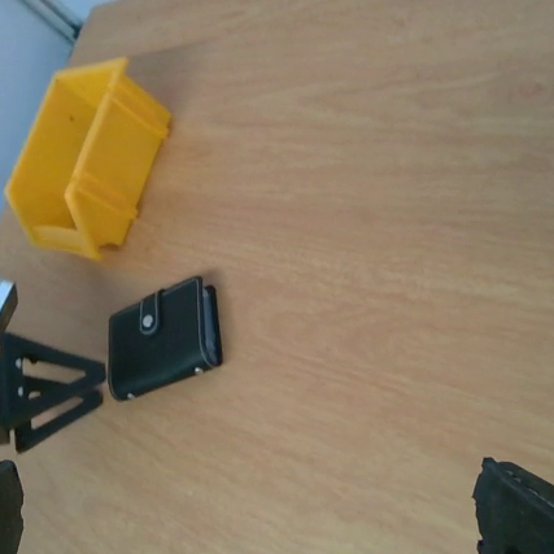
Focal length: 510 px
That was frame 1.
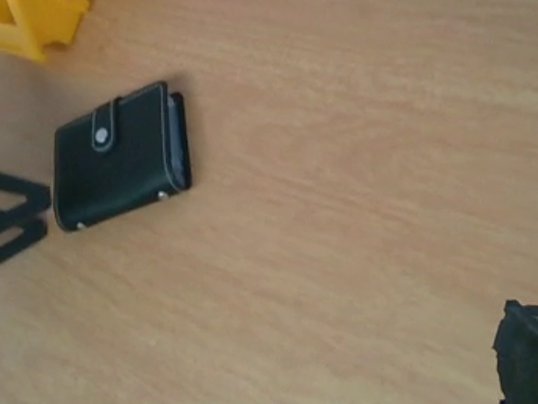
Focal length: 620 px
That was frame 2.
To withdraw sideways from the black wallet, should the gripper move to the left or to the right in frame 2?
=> Right.
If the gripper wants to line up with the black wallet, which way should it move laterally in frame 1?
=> Left.
